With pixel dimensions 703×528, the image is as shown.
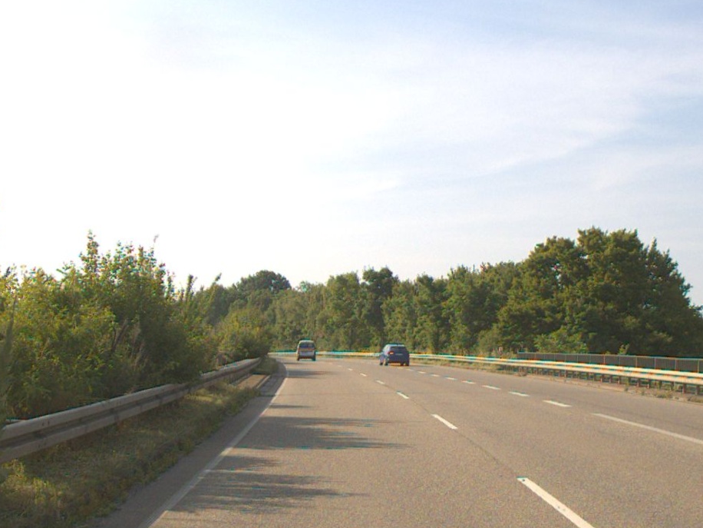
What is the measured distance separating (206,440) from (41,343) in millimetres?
6310

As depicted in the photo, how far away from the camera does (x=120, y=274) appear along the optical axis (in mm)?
19970

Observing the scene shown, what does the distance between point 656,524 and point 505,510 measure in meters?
1.43

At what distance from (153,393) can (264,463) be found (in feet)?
10.1

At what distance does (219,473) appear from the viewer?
14551 mm

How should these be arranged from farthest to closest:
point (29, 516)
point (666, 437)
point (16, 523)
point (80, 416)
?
1. point (666, 437)
2. point (80, 416)
3. point (29, 516)
4. point (16, 523)

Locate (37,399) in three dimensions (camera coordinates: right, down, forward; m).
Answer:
(-3.07, 1.26, 12.14)

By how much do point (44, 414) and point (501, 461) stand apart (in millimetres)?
5963

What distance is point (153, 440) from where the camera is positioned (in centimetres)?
1638

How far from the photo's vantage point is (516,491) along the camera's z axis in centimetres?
1276

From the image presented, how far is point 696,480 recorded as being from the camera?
13.8 metres

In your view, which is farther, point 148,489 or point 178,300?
point 178,300

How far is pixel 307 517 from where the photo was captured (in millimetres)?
10757

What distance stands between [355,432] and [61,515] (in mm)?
11523

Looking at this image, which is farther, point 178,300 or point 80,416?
point 178,300

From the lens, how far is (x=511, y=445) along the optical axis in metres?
18.5

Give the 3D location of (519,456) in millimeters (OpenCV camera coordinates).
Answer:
(2251, 2452, 16397)

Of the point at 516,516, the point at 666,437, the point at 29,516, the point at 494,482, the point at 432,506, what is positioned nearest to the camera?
the point at 29,516

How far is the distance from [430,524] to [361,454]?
20.8 ft

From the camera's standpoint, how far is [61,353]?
13.3 m

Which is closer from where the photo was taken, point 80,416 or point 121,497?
point 121,497

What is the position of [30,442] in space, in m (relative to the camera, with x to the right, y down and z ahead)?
(-2.85, 1.50, 10.98)

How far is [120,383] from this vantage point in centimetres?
1657
